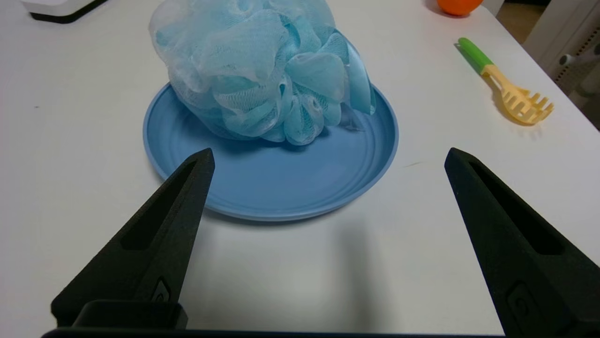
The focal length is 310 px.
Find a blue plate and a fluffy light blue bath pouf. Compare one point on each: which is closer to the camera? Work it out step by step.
Blue plate: at (300, 187), depth ≈ 22.6 cm
Fluffy light blue bath pouf: at (259, 66), depth ≈ 17.1 cm
Compare the depths: 17.1 < 22.6
Closer to the camera: fluffy light blue bath pouf
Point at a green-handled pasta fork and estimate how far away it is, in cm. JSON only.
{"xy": [504, 79], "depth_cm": 33.4}
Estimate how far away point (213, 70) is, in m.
0.173
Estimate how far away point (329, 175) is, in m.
0.235
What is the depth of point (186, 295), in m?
0.174
